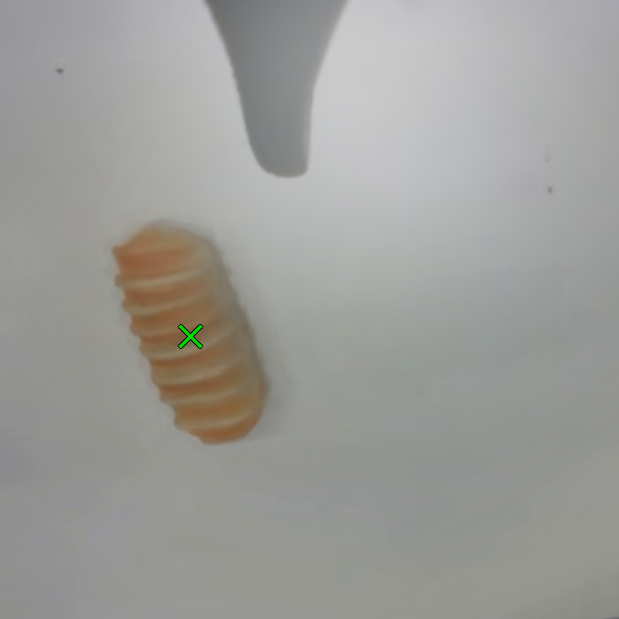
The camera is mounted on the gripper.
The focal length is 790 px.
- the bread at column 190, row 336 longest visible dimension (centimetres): 13.8
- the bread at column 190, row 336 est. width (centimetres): 6.2
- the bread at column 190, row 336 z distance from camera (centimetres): 45.7
